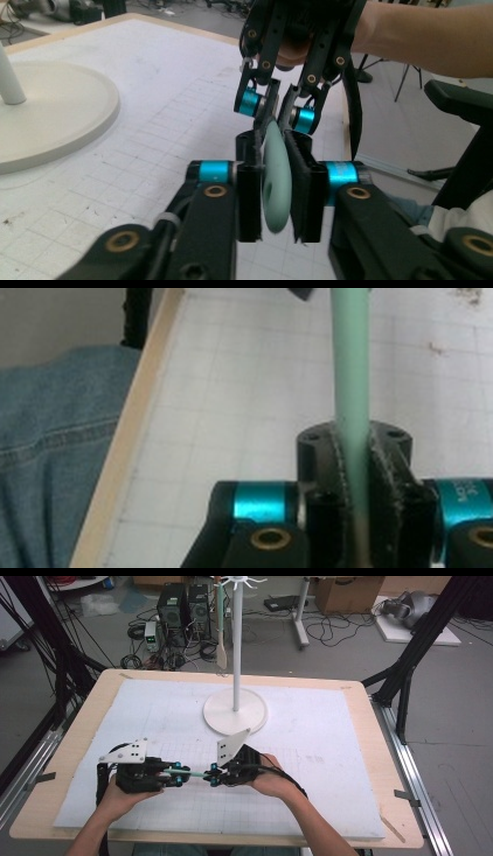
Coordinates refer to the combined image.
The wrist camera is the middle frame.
the point at [126, 493] camera depth: 214 mm.
foreground pick, the point at [38, 519] vs the point at [103, 475]: The point at [103, 475].
the point at [112, 425] observed depth: 315 mm.
true distance the point at [126, 493] to the point at [103, 475]: 17 mm.
distance the point at [38, 519] to the point at [129, 530]: 120 mm.
the point at [228, 395] camera depth: 241 mm.
farther item, the point at [129, 530] vs the point at [342, 443]: The point at [129, 530].
